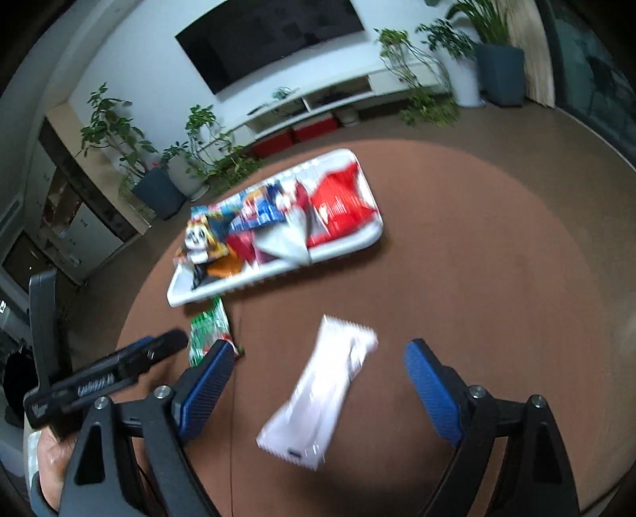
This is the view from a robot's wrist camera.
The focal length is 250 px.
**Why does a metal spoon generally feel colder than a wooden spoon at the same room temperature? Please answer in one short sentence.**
Metal conducts heat away from the hand more quickly than wood does.

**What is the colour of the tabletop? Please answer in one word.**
Brown

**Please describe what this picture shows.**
A gripper is positioned over a round brown table holding assorted packets, some of them gathered in a tray, with potted plants and a television in the background.

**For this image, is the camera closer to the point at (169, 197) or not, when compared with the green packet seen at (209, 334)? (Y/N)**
N

